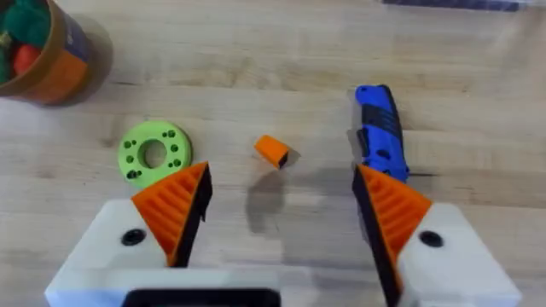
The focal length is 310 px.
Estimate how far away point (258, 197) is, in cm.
40.5
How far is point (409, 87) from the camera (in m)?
0.420
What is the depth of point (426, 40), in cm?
42.8
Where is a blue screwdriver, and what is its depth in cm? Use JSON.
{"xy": [380, 132], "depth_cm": 37.4}
